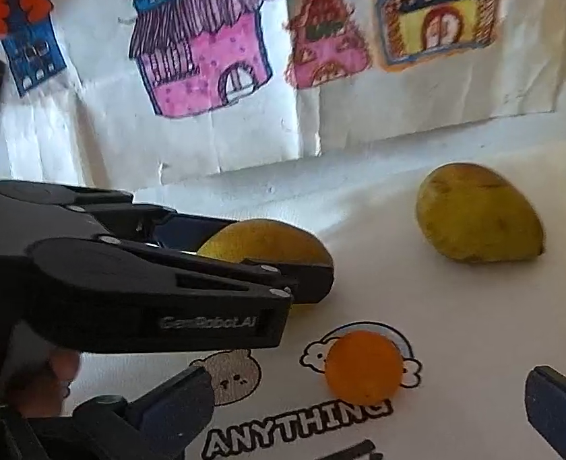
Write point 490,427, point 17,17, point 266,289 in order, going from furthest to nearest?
point 17,17, point 490,427, point 266,289

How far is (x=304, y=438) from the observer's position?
8.22 inches

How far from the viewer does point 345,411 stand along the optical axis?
216 mm

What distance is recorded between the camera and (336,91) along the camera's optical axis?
0.954 feet

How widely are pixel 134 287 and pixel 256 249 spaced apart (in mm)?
102

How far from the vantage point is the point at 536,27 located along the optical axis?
0.280 meters

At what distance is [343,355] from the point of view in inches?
8.37

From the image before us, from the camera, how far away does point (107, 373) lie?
256 mm

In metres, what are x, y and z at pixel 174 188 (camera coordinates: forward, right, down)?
(0.325, -0.072, -0.027)

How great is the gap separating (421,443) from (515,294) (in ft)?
0.325

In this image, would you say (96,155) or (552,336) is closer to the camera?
(552,336)

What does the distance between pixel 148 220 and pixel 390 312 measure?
0.130m

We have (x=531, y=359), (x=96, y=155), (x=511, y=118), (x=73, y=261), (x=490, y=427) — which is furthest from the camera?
(x=511, y=118)

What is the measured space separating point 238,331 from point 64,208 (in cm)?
9.9

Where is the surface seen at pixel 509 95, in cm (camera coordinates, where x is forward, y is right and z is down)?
(31.3, 15.2, -9.5)

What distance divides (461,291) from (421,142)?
0.119m

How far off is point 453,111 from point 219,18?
0.163 meters

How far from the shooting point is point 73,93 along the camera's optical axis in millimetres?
278

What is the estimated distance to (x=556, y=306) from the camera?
23.2cm

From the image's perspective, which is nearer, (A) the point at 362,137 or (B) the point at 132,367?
(B) the point at 132,367

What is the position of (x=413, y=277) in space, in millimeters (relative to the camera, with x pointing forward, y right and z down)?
(267, 70, 26)

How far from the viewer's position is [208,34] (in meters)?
0.266

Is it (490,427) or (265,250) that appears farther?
(265,250)
